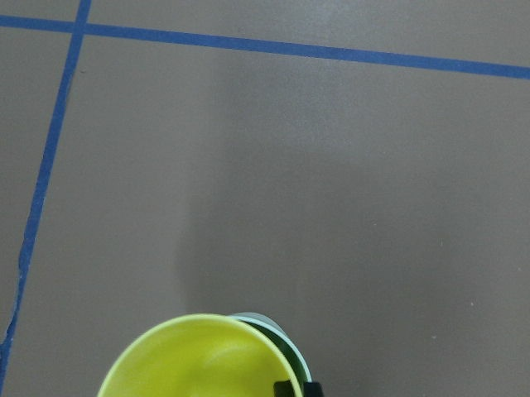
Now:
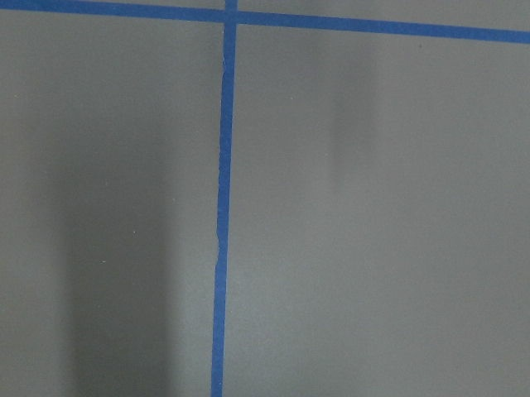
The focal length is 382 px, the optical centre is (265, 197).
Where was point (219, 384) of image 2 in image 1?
out of view
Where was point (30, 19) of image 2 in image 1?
[373, 71]
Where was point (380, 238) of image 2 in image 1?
out of view
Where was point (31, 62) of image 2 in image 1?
[370, 111]
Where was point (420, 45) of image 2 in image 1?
out of view
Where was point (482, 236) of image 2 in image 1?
out of view
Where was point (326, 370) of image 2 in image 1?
out of view
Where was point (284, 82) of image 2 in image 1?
out of view
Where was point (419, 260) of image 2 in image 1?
out of view
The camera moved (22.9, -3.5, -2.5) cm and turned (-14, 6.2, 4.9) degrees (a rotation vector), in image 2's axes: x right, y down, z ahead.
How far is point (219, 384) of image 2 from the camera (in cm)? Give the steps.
Same point in image 1: out of view, so can't triangulate
Depth by eye: about 33.9 cm
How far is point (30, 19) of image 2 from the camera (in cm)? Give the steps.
Same point in image 1: (373, 71)
Lens distortion: small
Without the rotation = (373, 71) rotated by (14, -6.2, -4.9) degrees = (323, -48)
Shift in x = 323 - 30 = 293 px
Pixels from centre = 323 - 265 = 58 px
Depth = (focal length * move right - pixels from centre * move ahead) / shift = (382 * 22.9 - 58 * (-2.5)) / 293 = (8747.8 - (-145)) / 293 = 8892.8 / 293 = 30.4 cm
